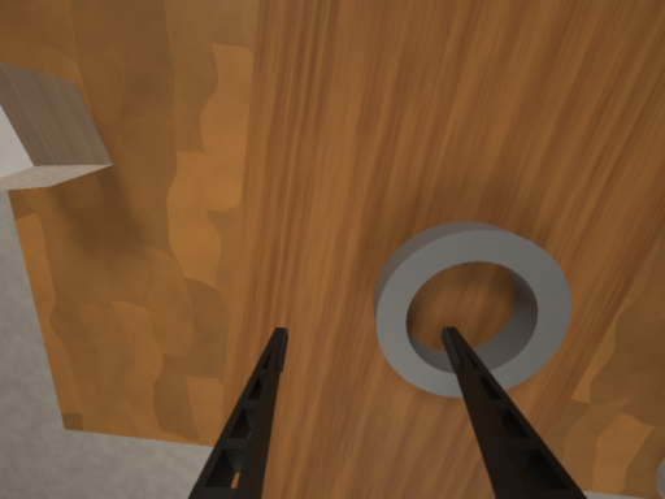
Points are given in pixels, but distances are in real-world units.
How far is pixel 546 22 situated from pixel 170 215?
23.8 centimetres

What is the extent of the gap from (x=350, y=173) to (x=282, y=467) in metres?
0.249

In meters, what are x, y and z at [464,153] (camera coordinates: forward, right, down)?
(0.170, 0.076, -0.055)

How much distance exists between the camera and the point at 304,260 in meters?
0.195

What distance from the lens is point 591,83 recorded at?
0.514 ft

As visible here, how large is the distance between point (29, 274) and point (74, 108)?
129mm

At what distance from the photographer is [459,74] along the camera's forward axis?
159 mm

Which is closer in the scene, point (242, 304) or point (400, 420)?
point (242, 304)

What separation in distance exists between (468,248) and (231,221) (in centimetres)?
14.4

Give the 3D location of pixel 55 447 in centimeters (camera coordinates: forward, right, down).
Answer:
(130.3, -123.1, 87.9)

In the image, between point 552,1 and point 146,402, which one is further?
point 146,402

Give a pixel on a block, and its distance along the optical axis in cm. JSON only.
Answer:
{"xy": [44, 130], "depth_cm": 14.7}

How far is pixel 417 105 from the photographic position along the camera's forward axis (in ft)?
0.539

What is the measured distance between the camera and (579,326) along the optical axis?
19.8 centimetres

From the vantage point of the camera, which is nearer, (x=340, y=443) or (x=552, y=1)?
(x=552, y=1)

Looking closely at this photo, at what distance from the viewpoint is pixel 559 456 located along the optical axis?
231mm

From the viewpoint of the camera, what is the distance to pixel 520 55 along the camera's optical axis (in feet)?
0.507

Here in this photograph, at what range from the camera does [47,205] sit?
0.638 feet
